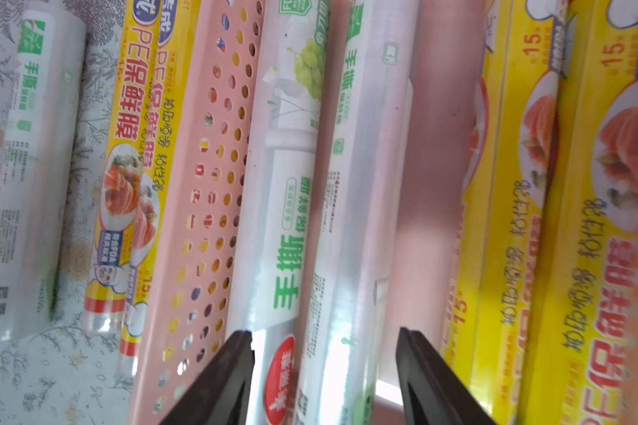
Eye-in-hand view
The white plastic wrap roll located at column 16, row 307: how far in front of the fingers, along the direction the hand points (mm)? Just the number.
122
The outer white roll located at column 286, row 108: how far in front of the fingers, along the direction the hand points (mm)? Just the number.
127
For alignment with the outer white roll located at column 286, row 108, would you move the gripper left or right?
left
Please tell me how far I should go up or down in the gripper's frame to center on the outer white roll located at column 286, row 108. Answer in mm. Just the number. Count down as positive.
-51
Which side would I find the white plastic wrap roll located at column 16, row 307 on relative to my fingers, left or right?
left
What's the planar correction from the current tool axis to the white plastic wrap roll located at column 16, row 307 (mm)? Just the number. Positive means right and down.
[-285, 117]
